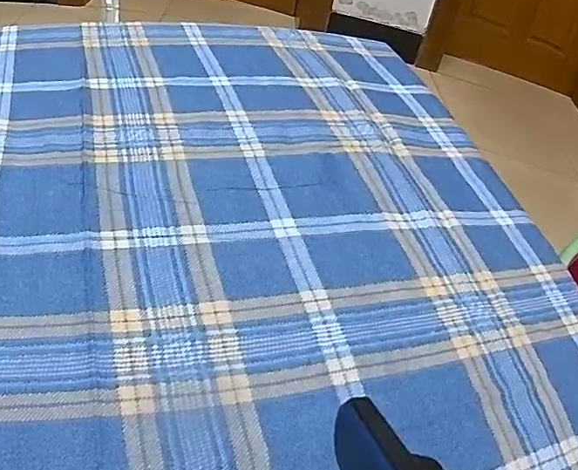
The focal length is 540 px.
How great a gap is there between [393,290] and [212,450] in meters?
0.122

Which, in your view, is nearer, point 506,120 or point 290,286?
point 290,286

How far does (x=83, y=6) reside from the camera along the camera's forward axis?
1.732 m

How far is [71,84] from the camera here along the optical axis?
334mm

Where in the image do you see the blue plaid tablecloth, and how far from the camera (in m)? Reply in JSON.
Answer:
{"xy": [129, 240], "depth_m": 0.245}

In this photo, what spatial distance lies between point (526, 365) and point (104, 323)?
20.3 centimetres

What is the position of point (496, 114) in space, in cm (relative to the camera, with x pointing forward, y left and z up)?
(180.8, -76.5, 42.6)

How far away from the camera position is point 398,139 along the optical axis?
36.7cm

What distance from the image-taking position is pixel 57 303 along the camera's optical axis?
8.28 inches

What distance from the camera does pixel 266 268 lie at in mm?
252

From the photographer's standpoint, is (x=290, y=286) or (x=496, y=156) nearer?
(x=290, y=286)

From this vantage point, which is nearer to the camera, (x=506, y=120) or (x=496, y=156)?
(x=496, y=156)

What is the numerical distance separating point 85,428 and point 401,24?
1905 mm

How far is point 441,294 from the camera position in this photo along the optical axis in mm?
267

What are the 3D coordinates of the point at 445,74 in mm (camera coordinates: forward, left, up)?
(1932, -616, 600)

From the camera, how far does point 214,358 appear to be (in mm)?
211

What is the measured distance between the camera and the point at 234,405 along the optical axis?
198 mm

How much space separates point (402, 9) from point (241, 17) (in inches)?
23.28
